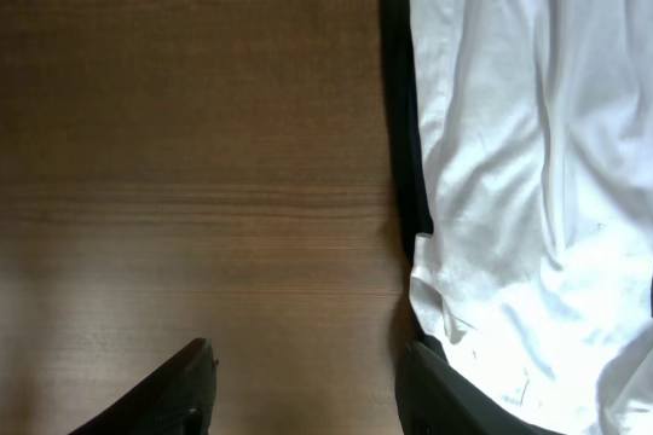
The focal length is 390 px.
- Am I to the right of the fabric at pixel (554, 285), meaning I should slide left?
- Nope
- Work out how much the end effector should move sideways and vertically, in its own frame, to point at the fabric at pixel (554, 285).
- 184 mm right and 96 mm down
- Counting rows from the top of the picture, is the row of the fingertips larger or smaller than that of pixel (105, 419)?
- Smaller
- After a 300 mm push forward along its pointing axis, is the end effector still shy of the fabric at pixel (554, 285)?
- Nope
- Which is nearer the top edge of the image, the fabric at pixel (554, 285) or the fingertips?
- The fabric at pixel (554, 285)
